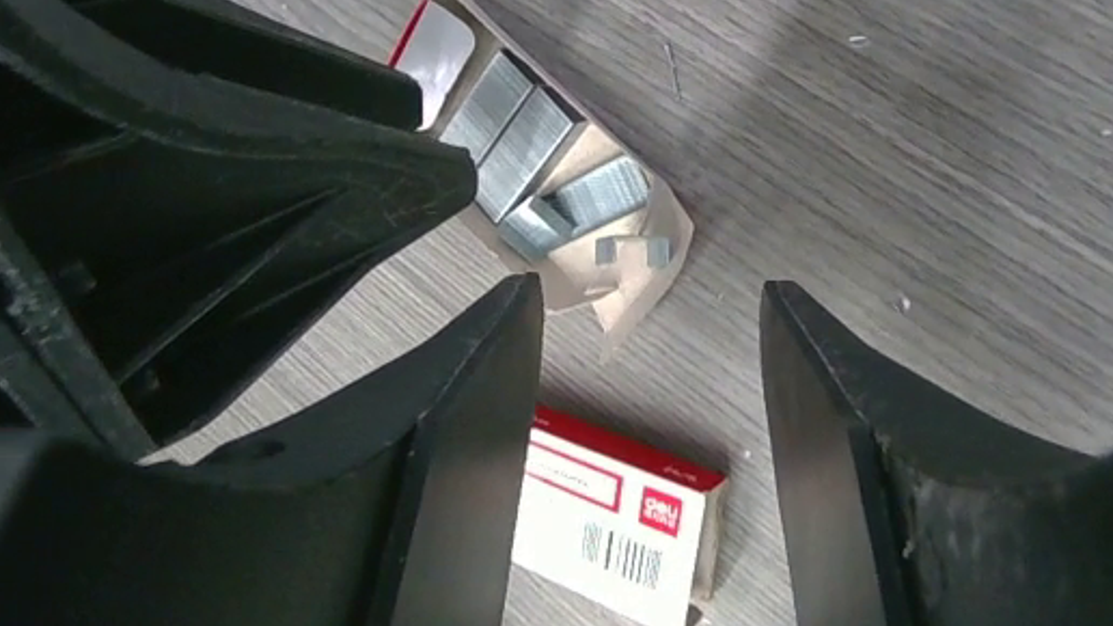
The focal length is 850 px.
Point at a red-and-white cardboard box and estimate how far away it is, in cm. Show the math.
Position in the image: (617, 525)
Edge pixels: (587, 597), (647, 444)
Apparent size = √((647 − 587)² + (597 − 444)²) = 164 px
Physical size ≈ 3.9 cm
Distance from the camera = focal length × physical size ÷ apparent size = 850 × 3.9 ÷ 164 = 20.2 cm
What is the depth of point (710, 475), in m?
0.20
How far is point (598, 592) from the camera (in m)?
0.20
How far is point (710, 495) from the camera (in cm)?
18.7
